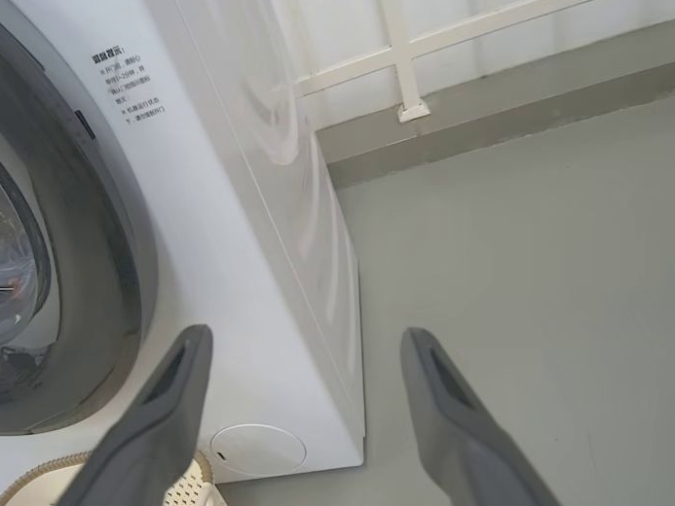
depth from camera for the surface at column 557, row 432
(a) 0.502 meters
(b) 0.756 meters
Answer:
(a)
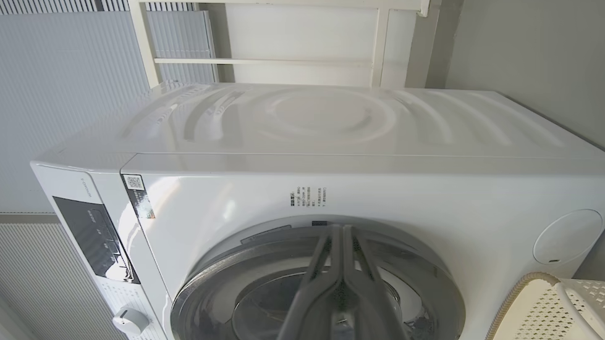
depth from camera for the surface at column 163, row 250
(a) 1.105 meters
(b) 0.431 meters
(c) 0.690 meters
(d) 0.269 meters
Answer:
(b)
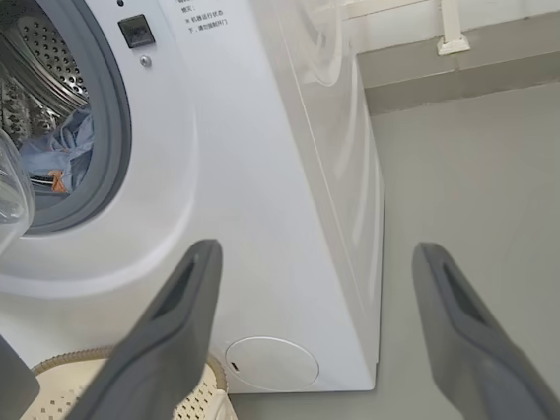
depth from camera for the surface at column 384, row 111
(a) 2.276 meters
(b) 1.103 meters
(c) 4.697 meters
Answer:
(b)
